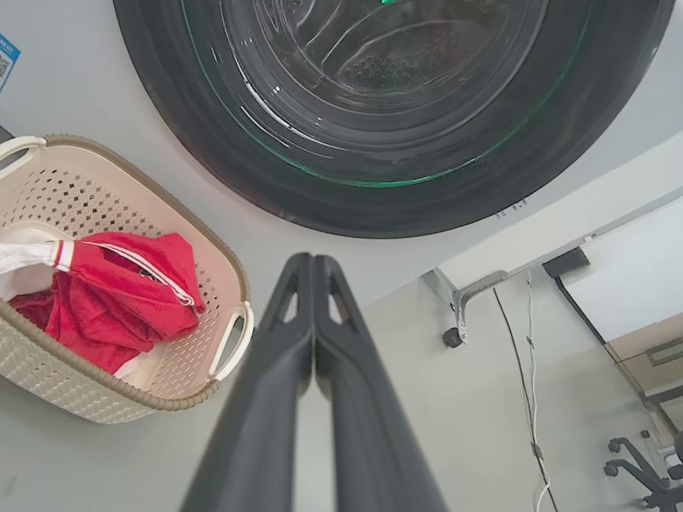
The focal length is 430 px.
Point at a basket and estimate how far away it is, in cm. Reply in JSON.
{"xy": [68, 189], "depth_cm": 46.4}
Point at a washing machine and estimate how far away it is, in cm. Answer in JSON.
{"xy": [373, 60], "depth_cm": 44.6}
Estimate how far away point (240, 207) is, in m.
0.52
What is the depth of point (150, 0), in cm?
38.4
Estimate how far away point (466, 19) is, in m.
0.41
